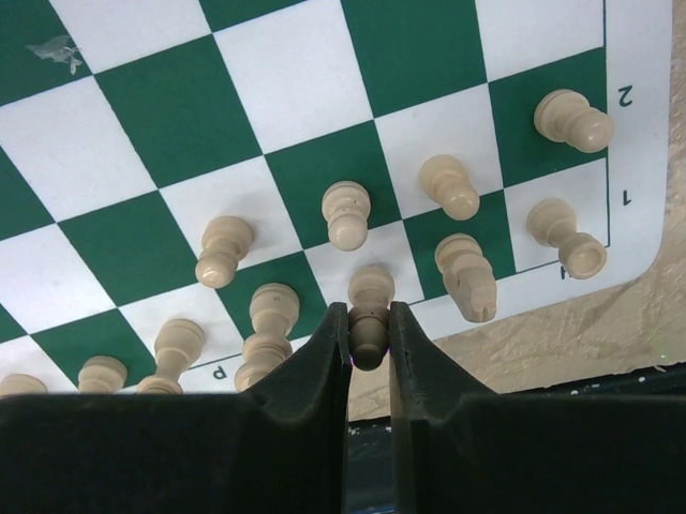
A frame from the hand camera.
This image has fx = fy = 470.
Operator: Depth estimate for pixel (521, 44), please. Answer in cm. Tell me briefly.
Robot: Looking through the camera, pixel (521, 44) is about 13.6 centimetres away.
Operator: What distance separates pixel (399, 25) from the camera? Answer in cm. Tell me briefly.
Robot: The distance between the lens and pixel (399, 25) is 13.3 centimetres.
Operator: What is the distance between the camera and pixel (583, 225)? Answer in cm. Tell me briefly.
Robot: The camera depth at pixel (583, 225) is 16.8 centimetres.
Operator: Guess how far pixel (417, 251) is from the lens. Answer in cm. Tell me briefly.
Robot: Measured from the camera, pixel (417, 251) is 17.1 centimetres away.
Operator: From this vantage point, how far off is pixel (361, 209)? Answer in cm. Tell me briefly.
Robot: The range from the camera to pixel (361, 209) is 15.0 centimetres.
Operator: How much farther into the scene does pixel (530, 275) lie than pixel (367, 93)? Answer in cm. Answer in a sentence.
Robot: The camera's distance to pixel (530, 275) is greater than its distance to pixel (367, 93) by 3.6 centimetres.
Operator: Please estimate how far pixel (367, 93) lies from pixel (417, 251). Answer in cm. Tell me briefly.
Robot: Between pixel (367, 93) and pixel (417, 251), the distance is 5.9 centimetres.
